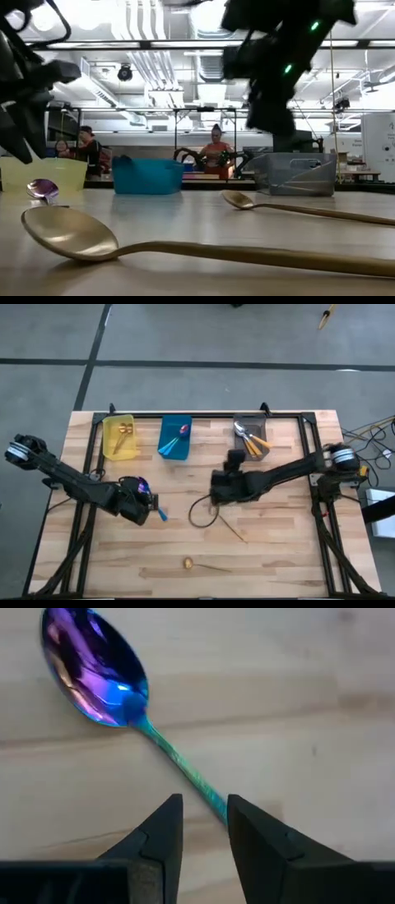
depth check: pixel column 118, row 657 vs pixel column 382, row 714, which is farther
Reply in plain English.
Pixel column 382, row 714 is further away.
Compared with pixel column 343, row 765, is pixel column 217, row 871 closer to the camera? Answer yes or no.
yes
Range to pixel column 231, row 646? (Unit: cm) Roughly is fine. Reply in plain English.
Somewhere near 18 cm.
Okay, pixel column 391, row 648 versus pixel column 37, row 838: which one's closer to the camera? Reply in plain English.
Looks like pixel column 37, row 838.
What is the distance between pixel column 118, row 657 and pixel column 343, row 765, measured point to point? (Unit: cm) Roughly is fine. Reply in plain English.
Around 18 cm, point to point.
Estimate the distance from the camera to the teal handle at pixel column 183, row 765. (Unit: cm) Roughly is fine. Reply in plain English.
It's roughly 16 cm from the lens.
